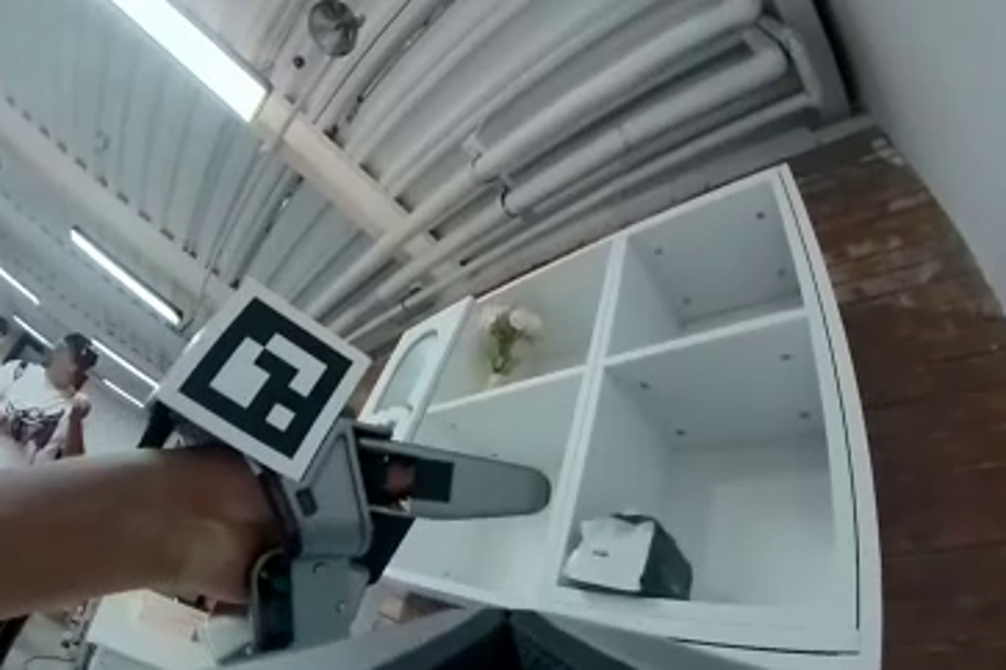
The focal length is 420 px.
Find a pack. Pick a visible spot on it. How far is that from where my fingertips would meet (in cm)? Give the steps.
Where the fingertips would meet: pixel (486, 589), depth ≈ 10.7 cm
Pack: pixel (630, 555), depth ≈ 36.1 cm
Forward = object depth − fingertip depth = 36.1 − 10.7 = 25.4 cm
Right of the fingertips ≈ 11.5 cm
Down from the fingertips ≈ 9.5 cm
Distance = √(forward² + right² + down²) = √(25.4² + 11.5² + 9.5²) = 29.5 cm
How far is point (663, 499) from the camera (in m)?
0.633
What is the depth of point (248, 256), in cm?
288.9
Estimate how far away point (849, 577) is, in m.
0.245
